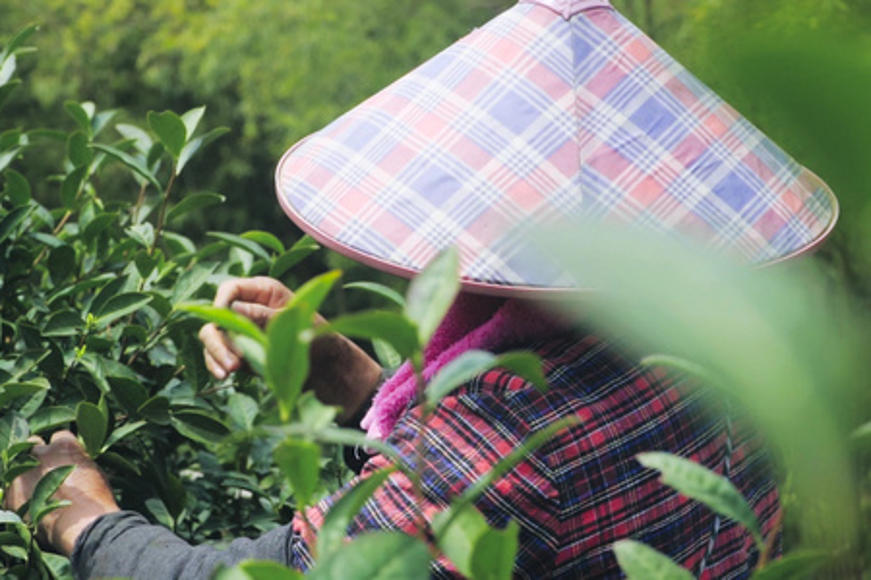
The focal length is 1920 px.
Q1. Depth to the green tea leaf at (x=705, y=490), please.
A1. approximately 1.0 m

